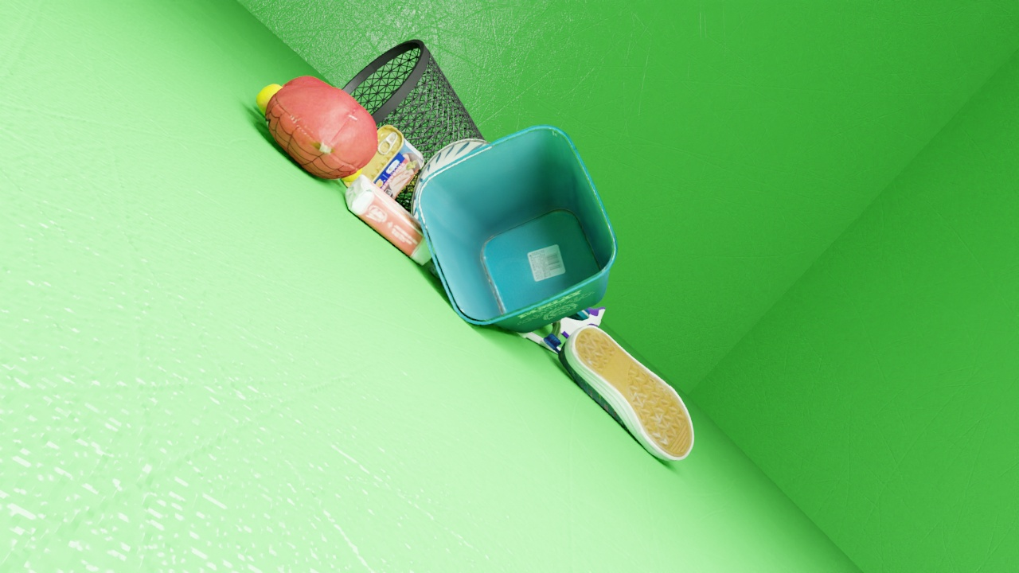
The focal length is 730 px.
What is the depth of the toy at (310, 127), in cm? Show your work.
Edges: (272, 84), (358, 170)
Physical size across the line of sight: about 14.4 cm
Apparent size = sqrt((358 - 272)^2 + (170 - 84)^2) = 122 px
Distance = focal length * physical size / apparent size = 730 * 14.4 / 122 = 86.2 cm
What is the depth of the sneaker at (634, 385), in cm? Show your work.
Edges: (570, 335), (692, 449)
Physical size across the line of sight: about 23.6 cm
Apparent size = sqrt((692 - 570)^2 + (449 - 335)^2) = 167 px
Distance = focal length * physical size / apparent size = 730 * 23.6 / 167 = 103.2 cm
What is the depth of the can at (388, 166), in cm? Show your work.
Edges: (392, 125), (348, 187)
Physical size across the line of sight: about 10.1 cm
Apparent size = sqrt((392 - 348)^2 + (187 - 125)^2) = 76 px
Distance = focal length * physical size / apparent size = 730 * 10.1 / 76 = 97.0 cm
